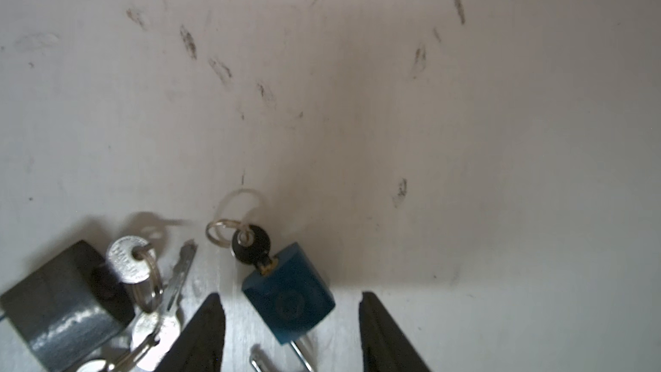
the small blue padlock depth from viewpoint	10cm
